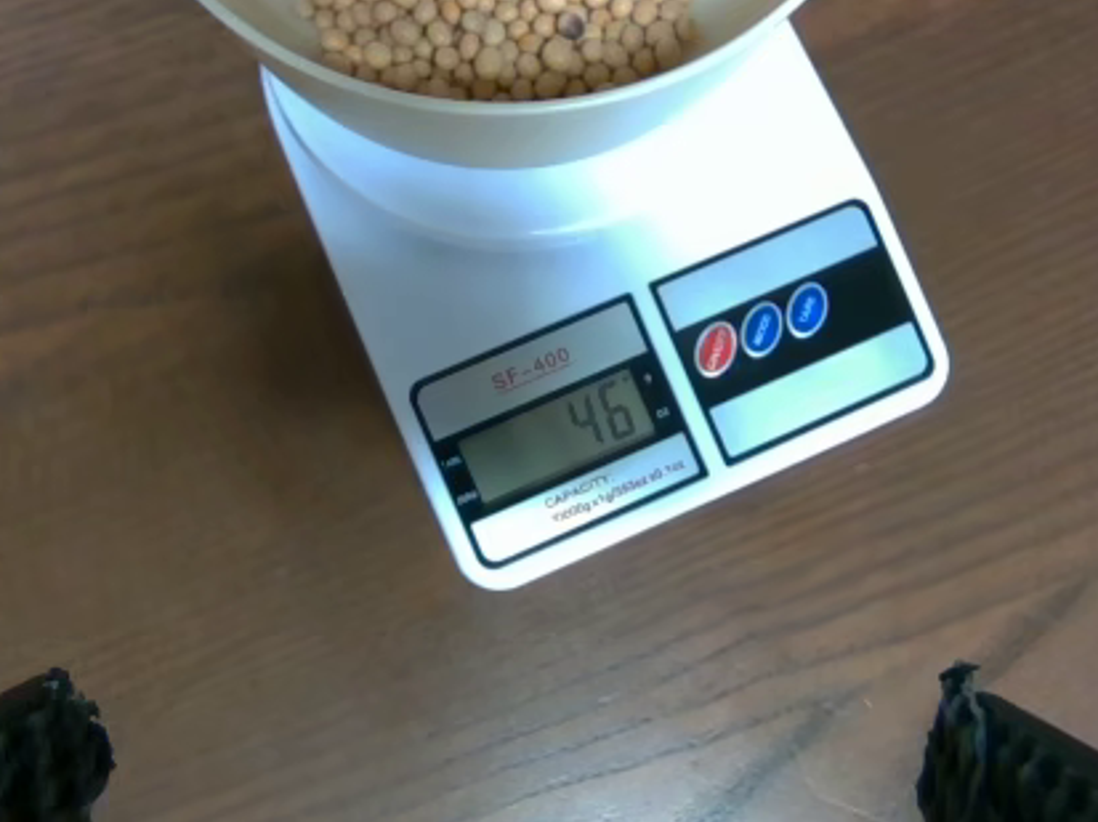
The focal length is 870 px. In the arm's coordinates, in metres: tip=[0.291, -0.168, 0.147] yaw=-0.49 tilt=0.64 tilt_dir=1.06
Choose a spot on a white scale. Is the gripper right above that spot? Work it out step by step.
White scale: at (647, 317)
Spot straight below the gripper: (508, 653)
Gap right in the picture ≈ 0.038 m
Gap up in the picture ≈ 0.093 m
Picture right, in the arm's axes = (cos(yaw), sin(yaw)) = (cos(-0.49), sin(-0.49)) = (0.882, -0.471)
Picture up, in the arm's axes = (-sin(yaw), cos(yaw)) = (0.471, 0.882)
Move = gap right × picture right + gap up × picture up = 0.038 × (0.882, -0.471) + 0.093 × (0.471, 0.882) = (0.077, 0.064) m
New position = tip + move = (0.291, -0.168) + (0.077, 0.064) = (0.368, -0.104) m
Distance to move = √(0.077² + 0.064²) = 0.100 m
Lined up (within 0.02 m)? 0.100 ≥ 0.02, so no
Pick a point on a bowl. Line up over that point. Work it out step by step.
Bowl: at (594, 118)
Spot straight below the gripper: (508, 653)
Gap right in the picture ≈ 0.015 m
Gap up in the picture ≈ 0.109 m
Picture right, in the arm's axes = (cos(yaw), sin(yaw)) = (cos(-0.49), sin(-0.49)) = (0.882, -0.471)
Picture up, in the arm's axes = (-sin(yaw), cos(yaw)) = (0.471, 0.882)
Move = gap right × picture right + gap up × picture up = 0.015 × (0.882, -0.471) + 0.109 × (0.471, 0.882) = (0.065, 0.089) m
New position = tip + move = (0.291, -0.168) + (0.065, 0.089) = (0.356, -0.079) m
Distance to move = √(0.065² + 0.089²) = 0.110 m
Lined up before the move (within 0.02 m)? 0.110 ≥ 0.02, so no
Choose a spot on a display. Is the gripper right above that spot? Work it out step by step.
Display: at (594, 421)
Spot straight below the gripper: (508, 653)
Gap right in the picture ≈ 0.022 m
Gap up in the picture ≈ 0.064 m
Picture right, in the arm's axes = (cos(yaw), sin(yaw)) = (cos(-0.49), sin(-0.49)) = (0.882, -0.471)
Picture up, in the arm's axes = (-sin(yaw), cos(yaw)) = (0.471, 0.882)
Move = gap right × picture right + gap up × picture up = 0.022 × (0.882, -0.471) + 0.064 × (0.471, 0.882) = (0.050, 0.046) m
New position = tip + move = (0.291, -0.168) + (0.050, 0.046) = (0.341, -0.122) m
Distance to move = √(0.050² + 0.046²) = 0.068 m
Lined up (within 0.02 m)? 0.068 ≥ 0.02, so no
